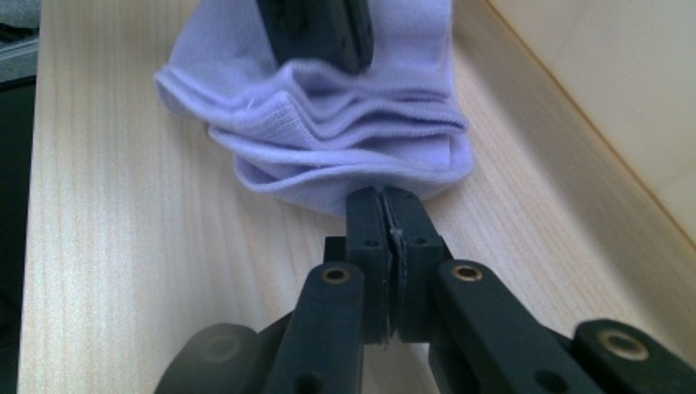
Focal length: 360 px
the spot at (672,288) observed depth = 10.4 centimeters
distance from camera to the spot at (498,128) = 13.1 centimeters
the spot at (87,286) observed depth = 11.0 centimeters
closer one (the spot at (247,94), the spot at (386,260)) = the spot at (386,260)
